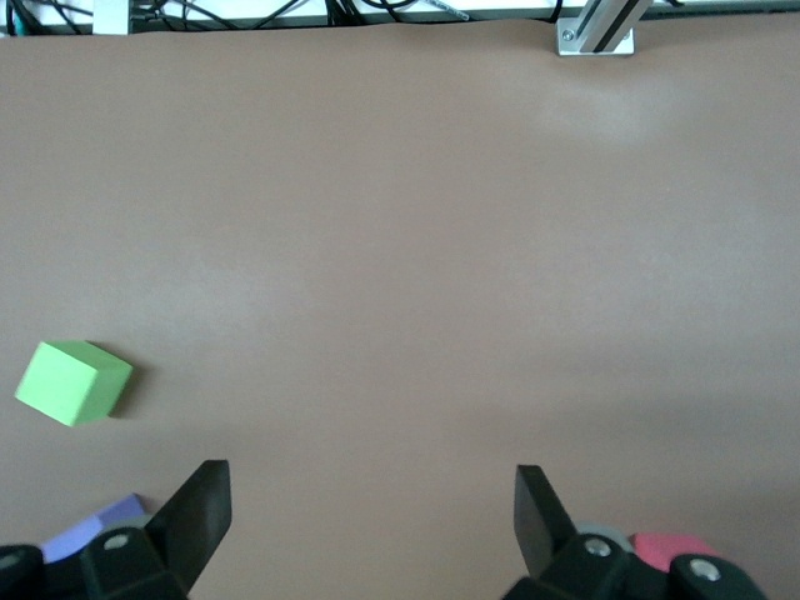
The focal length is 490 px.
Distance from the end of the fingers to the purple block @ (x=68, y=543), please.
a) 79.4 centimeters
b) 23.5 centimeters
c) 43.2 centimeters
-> c
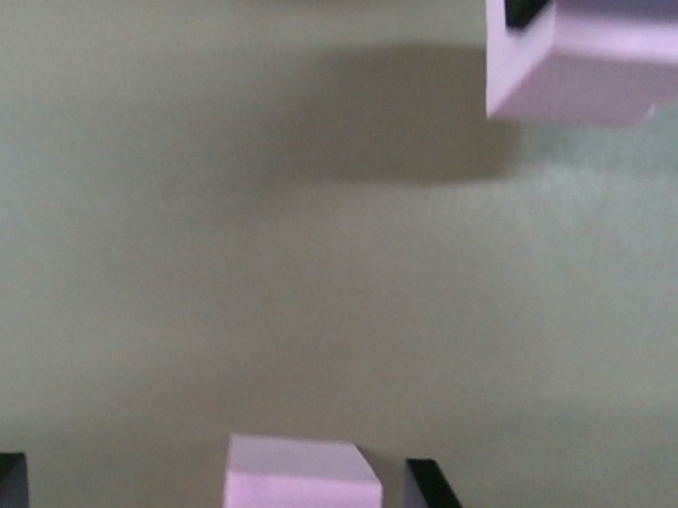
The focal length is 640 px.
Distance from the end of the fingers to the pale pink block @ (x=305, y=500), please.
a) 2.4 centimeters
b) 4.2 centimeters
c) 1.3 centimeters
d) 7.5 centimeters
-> d
